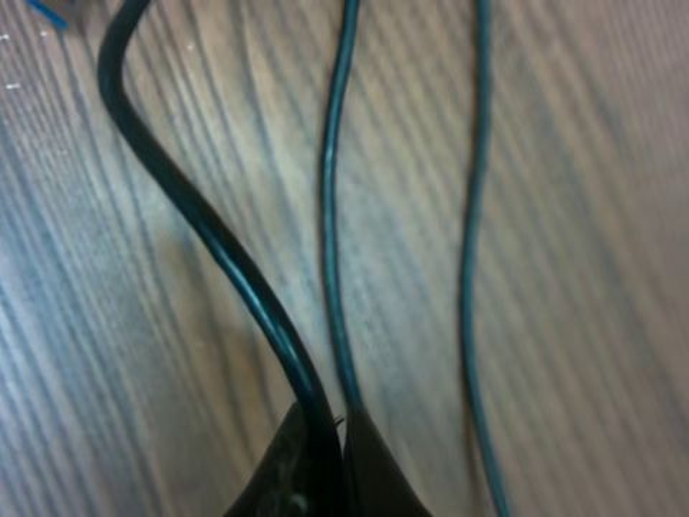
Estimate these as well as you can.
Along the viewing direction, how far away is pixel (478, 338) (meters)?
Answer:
0.160 meters
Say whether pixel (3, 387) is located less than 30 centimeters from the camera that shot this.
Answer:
yes
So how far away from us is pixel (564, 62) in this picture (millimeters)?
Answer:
168 millimeters
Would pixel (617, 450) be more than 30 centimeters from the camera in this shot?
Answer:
no
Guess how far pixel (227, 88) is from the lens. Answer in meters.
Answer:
0.138 meters
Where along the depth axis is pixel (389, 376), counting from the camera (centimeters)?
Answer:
15.1 centimeters
